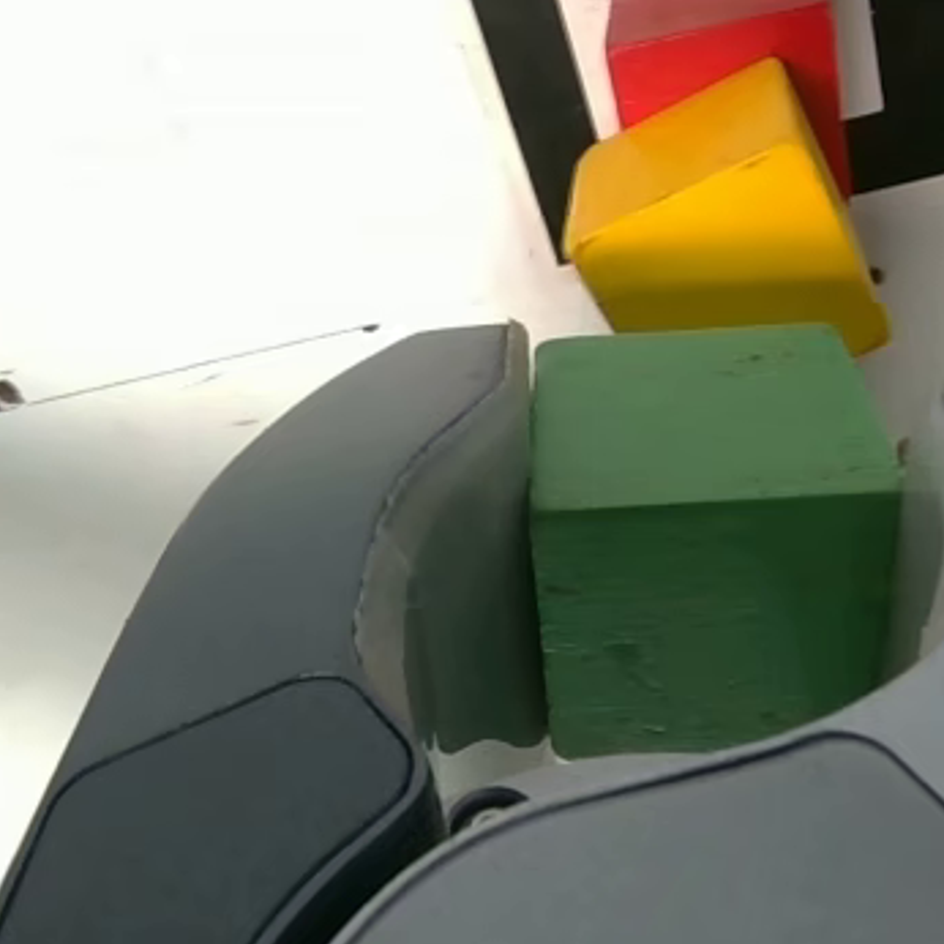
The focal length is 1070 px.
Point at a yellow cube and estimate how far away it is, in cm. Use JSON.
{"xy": [724, 216], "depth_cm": 16.2}
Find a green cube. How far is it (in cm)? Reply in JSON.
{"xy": [713, 533], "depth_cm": 10.7}
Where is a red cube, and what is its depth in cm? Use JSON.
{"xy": [724, 31], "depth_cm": 18.5}
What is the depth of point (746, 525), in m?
0.106
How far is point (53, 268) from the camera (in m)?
0.275
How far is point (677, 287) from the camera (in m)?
0.170
